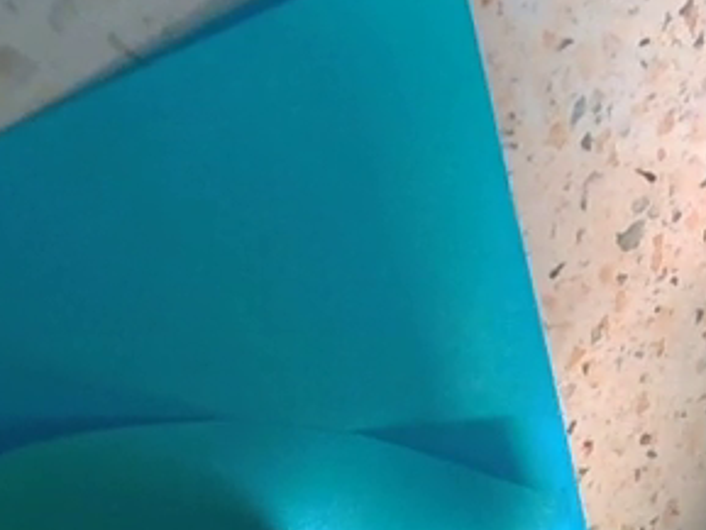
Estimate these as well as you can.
Measured from the camera, point 201,431 is three inches away.
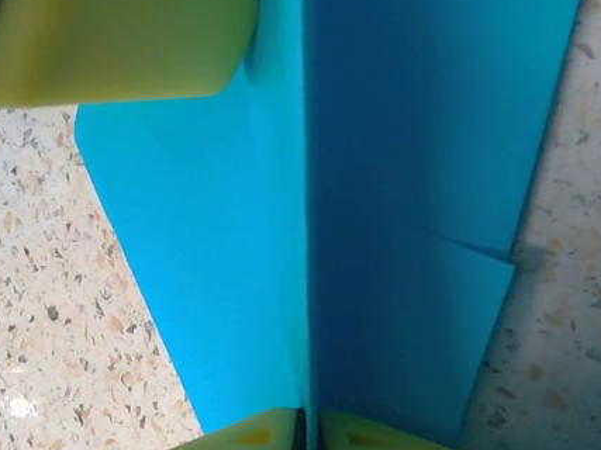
Measured from the camera, point 244,10 is three inches away.
